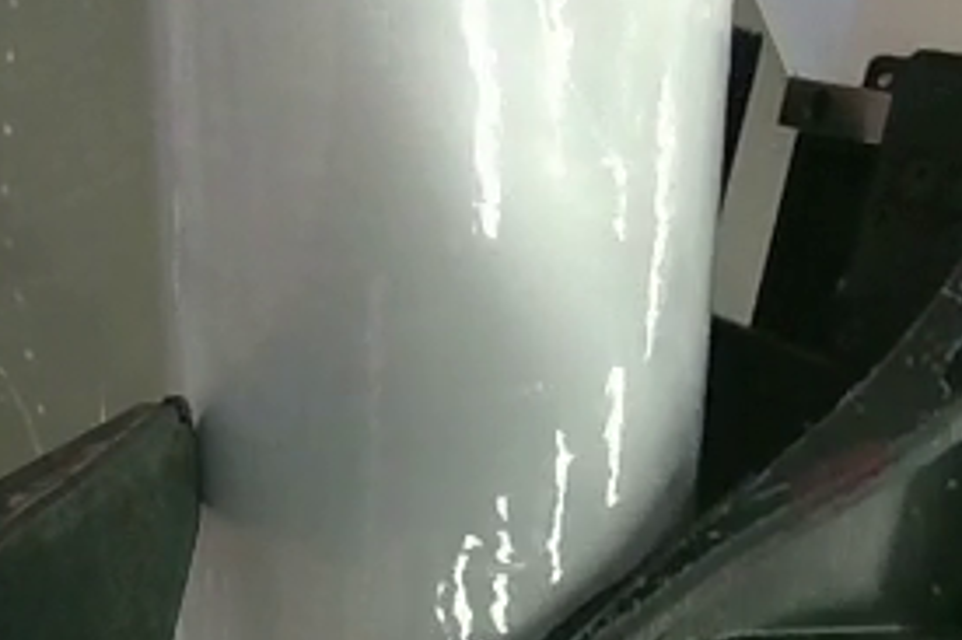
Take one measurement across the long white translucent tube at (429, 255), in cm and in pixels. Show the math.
Actual size ≈ 5.7 cm
Opposite edges: (173, 255), (708, 255)
Size in pixels = 708 - 173 = 535 px
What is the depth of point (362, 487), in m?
0.142
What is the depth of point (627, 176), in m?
0.139
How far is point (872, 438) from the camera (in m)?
0.160
